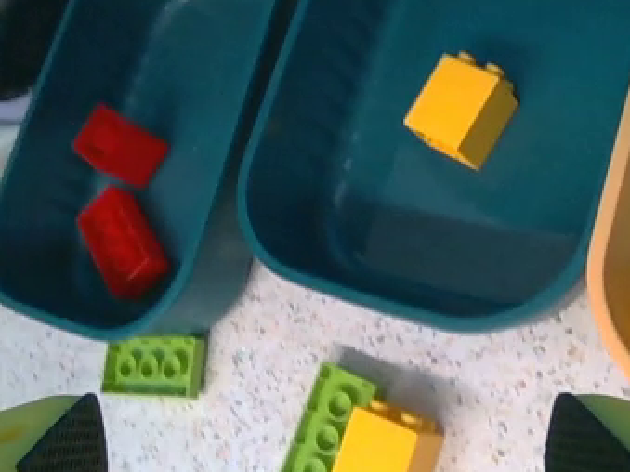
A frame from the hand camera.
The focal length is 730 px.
**Question:** Does a rightward nudge carry the small green brick at pixel (145,367) away from the centre or toward the centre of the image?
**Answer:** toward the centre

**Question:** If the small green brick at pixel (145,367) is the target, is a leftward correction in the camera view the wrong move?
**Answer:** no

